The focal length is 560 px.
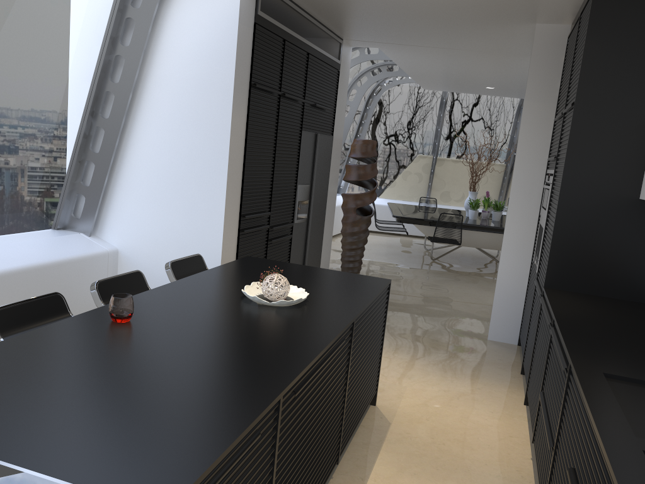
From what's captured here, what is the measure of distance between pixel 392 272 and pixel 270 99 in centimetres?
389

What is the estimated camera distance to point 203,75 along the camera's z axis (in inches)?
169

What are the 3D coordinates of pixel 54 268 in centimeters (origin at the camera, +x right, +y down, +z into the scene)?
(-196, 20, 408)

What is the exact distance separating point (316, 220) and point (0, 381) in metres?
4.93

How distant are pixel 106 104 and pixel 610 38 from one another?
375cm

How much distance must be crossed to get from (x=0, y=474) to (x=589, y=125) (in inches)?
142

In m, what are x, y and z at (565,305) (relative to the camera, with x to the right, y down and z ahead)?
(1.46, 0.38, 3.34)

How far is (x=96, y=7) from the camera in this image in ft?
13.6

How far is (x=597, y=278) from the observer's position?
12.1 feet

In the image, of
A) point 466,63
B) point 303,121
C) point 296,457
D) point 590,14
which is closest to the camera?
point 296,457

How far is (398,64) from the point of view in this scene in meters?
7.75

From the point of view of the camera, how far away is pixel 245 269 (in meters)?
3.43

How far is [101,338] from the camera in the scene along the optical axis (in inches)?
81.0

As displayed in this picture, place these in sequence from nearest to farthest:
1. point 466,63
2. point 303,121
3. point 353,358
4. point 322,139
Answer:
1. point 353,358
2. point 303,121
3. point 322,139
4. point 466,63

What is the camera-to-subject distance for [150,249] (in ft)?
15.2

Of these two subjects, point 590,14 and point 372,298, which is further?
point 590,14

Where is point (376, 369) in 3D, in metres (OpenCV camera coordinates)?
(0.34, 0.80, 3.52)

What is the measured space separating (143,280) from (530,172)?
3561mm

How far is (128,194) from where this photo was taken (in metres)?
4.64

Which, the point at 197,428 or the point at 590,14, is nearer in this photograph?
the point at 197,428

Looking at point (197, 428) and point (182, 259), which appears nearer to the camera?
point (197, 428)

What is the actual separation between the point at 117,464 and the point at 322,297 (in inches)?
68.8

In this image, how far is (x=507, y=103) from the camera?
1117 cm
